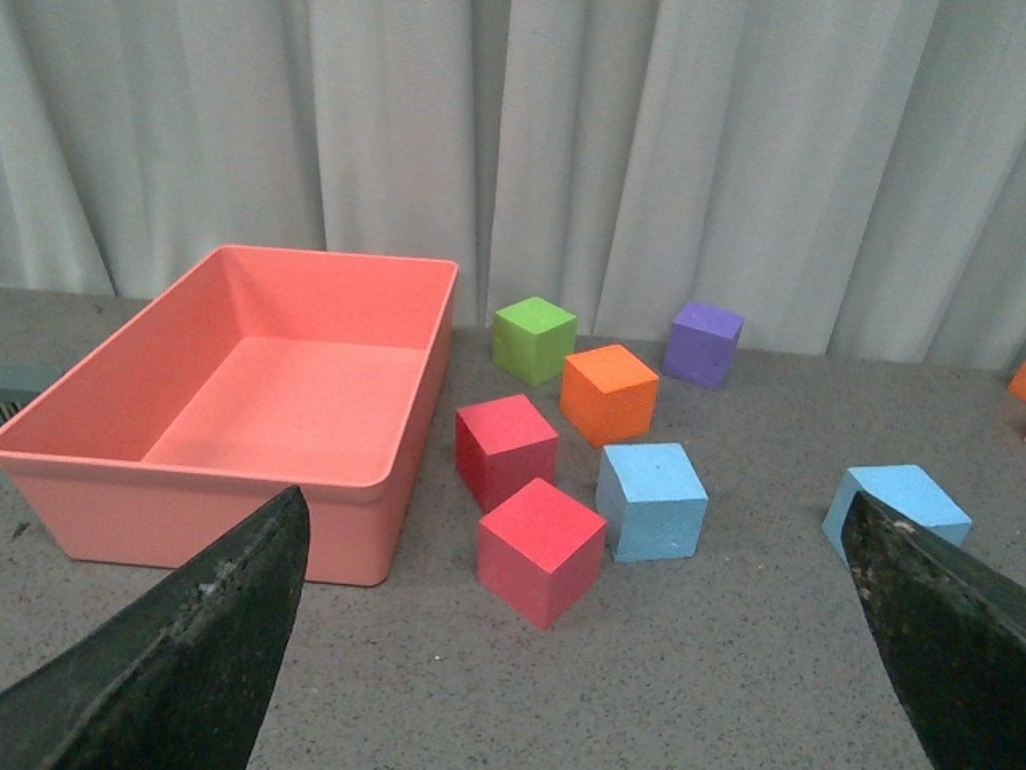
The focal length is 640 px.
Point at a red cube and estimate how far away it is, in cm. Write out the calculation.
Position in the image: (539, 541)
Endpoints: (500, 598), (577, 501)
Apparent size = √((577 − 500)² + (598 − 501)²) = 124 px
Real size ≈ 8.1 cm
Depth = focal length × real size ÷ apparent size = 640 × 8.1 ÷ 124 = 41.8 cm
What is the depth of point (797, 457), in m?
0.571
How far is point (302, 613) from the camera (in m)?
0.411
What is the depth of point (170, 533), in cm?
40.5
